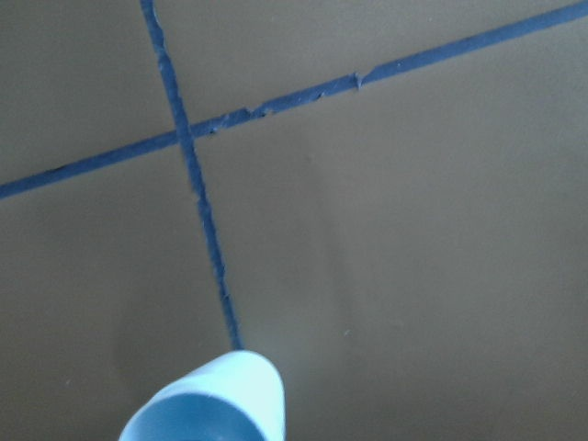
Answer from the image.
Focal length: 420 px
Depth of the surface at (417, 104) from the viewer?
[a] 14.4 cm [b] 57.7 cm [c] 28.8 cm
Answer: c
Depth of the surface at (236, 320) from the viewer?
[a] 51.6 cm [b] 90.6 cm [c] 29.4 cm
Answer: c
Depth of the surface at (222, 314) from the viewer?
[a] 56.1 cm [b] 29.5 cm
Answer: b
Depth of the surface at (72, 23) from the viewer?
[a] 61.8 cm [b] 123.6 cm [c] 247.3 cm [d] 30.9 cm
Answer: d
Depth of the surface at (282, 267) from the viewer?
[a] 16.0 cm [b] 29.3 cm [c] 4.8 cm [d] 8.8 cm
Answer: b
Depth of the surface at (425, 419) from the viewer?
[a] 57.4 cm [b] 28.3 cm
Answer: b
